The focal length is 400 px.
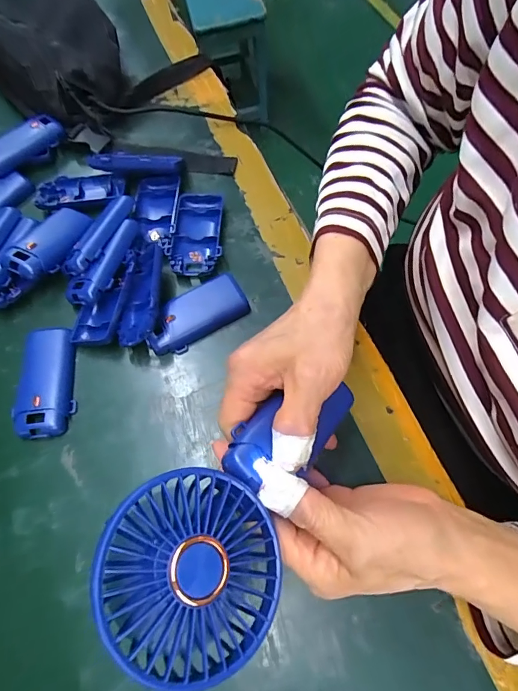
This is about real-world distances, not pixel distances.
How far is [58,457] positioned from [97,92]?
0.414 m

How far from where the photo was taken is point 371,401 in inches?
12.85

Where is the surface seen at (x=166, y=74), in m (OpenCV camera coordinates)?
(-0.115, -0.332, 0.483)

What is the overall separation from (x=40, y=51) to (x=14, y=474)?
0.448 metres

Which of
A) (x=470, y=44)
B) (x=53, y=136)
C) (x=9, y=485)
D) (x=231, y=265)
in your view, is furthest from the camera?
(x=53, y=136)

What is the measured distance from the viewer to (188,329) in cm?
34.5

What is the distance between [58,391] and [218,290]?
0.158 m

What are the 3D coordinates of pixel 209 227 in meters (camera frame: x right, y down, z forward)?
(-0.051, -0.119, 0.402)

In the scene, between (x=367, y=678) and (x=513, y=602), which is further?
(x=367, y=678)

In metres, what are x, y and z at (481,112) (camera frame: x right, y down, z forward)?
(0.115, -0.122, 0.216)

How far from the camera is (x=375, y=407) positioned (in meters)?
0.325

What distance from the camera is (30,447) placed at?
0.314 meters

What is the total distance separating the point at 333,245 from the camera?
0.258 metres

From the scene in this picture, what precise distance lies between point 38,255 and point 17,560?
0.248m

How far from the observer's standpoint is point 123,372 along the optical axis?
1.113 ft

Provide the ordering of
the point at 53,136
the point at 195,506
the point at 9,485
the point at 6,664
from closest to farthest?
the point at 195,506 → the point at 6,664 → the point at 9,485 → the point at 53,136

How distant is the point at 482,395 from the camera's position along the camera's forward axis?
10.08 inches

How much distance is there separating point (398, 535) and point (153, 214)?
372 millimetres

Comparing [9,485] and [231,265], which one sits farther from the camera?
[231,265]

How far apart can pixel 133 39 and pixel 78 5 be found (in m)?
0.080

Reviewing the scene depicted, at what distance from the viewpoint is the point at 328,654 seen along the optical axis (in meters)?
0.275

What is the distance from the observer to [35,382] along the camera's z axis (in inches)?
12.58

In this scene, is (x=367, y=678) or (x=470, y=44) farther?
(x=367, y=678)
